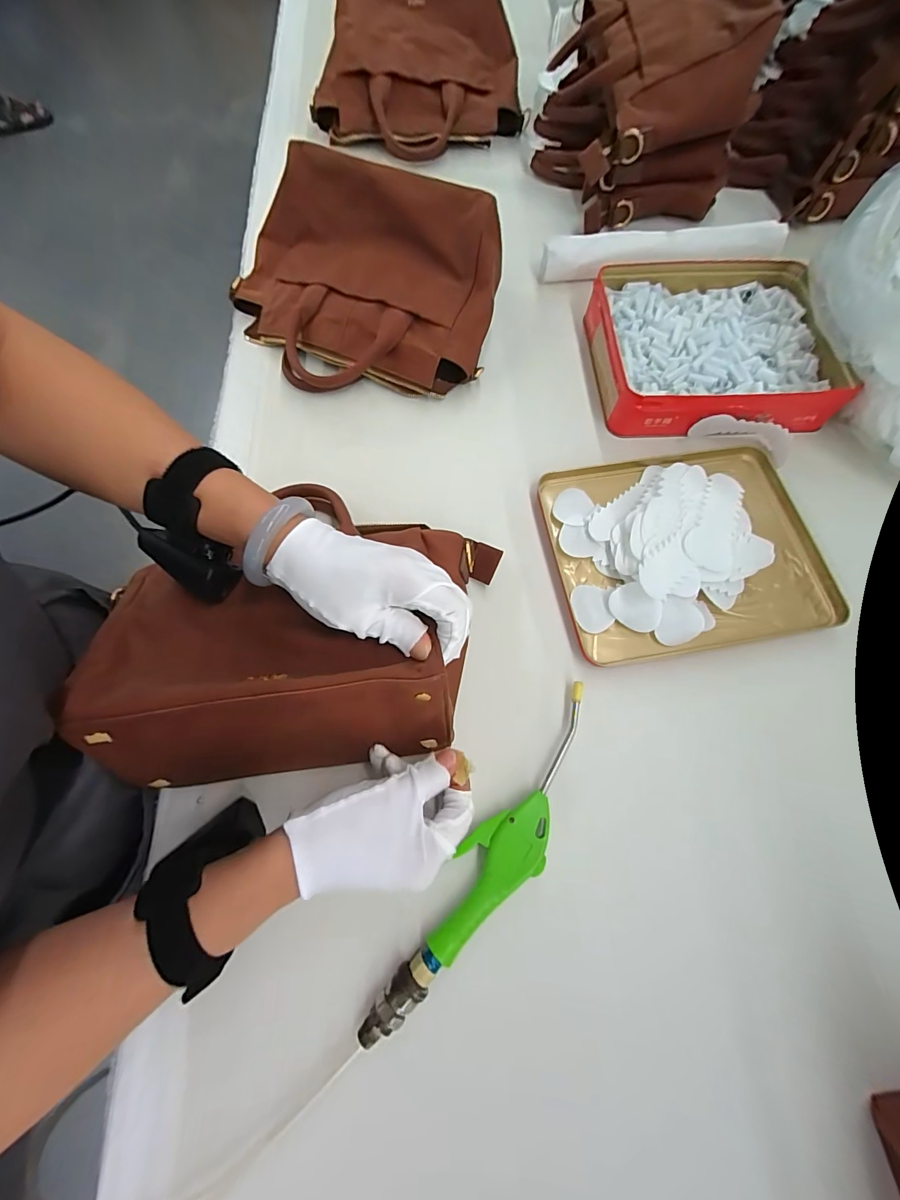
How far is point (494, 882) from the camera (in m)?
0.310
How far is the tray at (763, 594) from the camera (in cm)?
40.9
